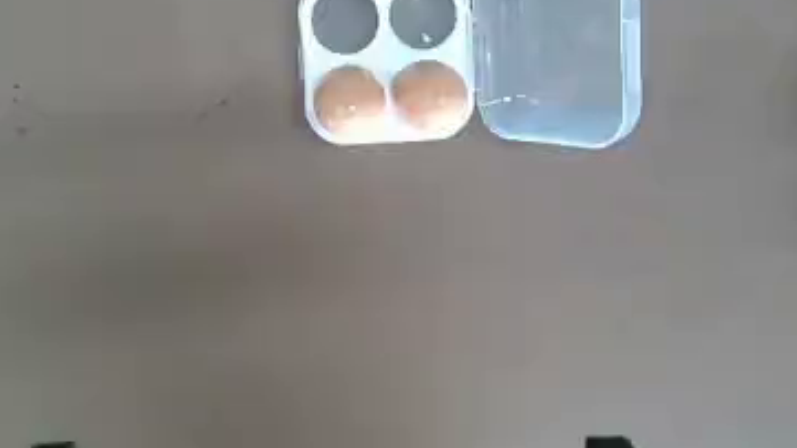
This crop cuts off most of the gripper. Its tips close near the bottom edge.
How far forward is the brown egg near <431, 91>, measured from the fingertips along where the gripper points?
Answer: 0.351 m
Side offset from my fingertips to the lid near <557, 73>?
Answer: 0.106 m right
What's the z-distance of the lid near <557, 73> from the camera?
Answer: 0.498 m
